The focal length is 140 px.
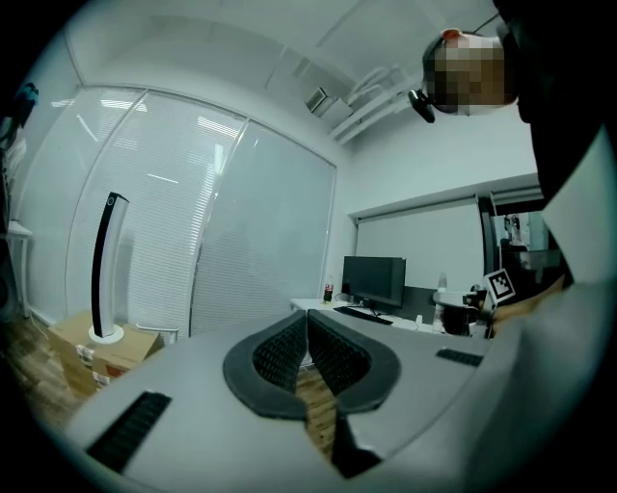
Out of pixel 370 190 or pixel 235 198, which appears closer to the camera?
pixel 235 198

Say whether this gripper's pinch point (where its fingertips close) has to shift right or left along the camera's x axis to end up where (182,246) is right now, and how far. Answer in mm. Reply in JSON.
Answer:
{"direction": "left", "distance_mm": 877}

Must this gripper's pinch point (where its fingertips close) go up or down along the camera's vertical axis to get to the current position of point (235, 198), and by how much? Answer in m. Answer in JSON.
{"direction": "up", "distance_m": 0.406}

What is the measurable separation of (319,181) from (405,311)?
1.49 meters

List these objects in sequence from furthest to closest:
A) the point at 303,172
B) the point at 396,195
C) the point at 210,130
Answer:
the point at 303,172 > the point at 396,195 > the point at 210,130

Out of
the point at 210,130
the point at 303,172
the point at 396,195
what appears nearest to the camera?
the point at 210,130

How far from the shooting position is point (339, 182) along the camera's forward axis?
5.531 ft

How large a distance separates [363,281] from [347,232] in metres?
0.71

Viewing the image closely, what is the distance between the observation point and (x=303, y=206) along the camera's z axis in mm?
1395

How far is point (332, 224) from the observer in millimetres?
1587

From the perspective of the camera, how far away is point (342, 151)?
176.1 centimetres

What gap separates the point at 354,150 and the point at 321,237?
144.6 cm

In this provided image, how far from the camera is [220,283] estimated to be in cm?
96.3

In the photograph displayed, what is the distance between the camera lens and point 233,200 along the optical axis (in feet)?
3.41

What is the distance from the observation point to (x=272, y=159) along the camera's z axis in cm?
122.3

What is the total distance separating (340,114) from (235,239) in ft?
6.35

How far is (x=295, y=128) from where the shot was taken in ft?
4.48

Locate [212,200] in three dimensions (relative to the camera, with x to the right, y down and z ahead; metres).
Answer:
(-0.709, -0.321, 0.950)

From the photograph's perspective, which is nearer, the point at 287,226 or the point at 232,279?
the point at 232,279

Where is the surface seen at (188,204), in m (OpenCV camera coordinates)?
(-0.855, -0.281, 0.854)

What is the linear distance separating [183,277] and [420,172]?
82.62 inches

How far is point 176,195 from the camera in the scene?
805 millimetres

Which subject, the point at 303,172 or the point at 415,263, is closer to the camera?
the point at 415,263

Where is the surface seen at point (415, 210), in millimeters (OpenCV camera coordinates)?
(1032, -318, 1183)

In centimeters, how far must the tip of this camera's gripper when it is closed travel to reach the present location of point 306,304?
113.3

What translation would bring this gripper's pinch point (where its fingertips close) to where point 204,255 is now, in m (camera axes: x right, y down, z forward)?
(-0.743, 0.033, 0.803)

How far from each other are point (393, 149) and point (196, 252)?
2.11m
